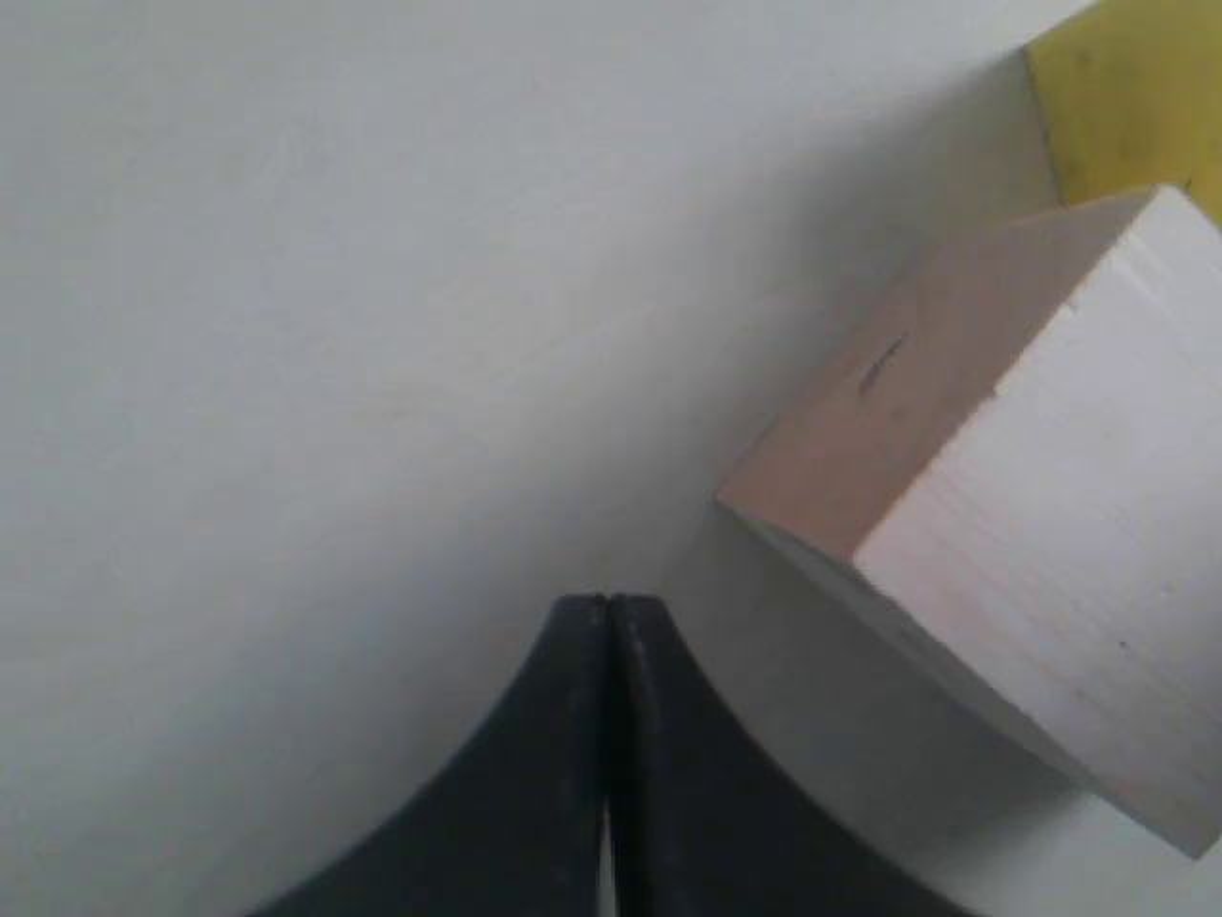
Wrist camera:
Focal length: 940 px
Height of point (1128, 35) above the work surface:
3.4 cm
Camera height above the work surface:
21.4 cm
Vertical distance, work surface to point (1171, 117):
3.9 cm
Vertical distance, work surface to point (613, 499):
0.0 cm
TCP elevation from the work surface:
9.7 cm
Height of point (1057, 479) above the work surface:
8.0 cm
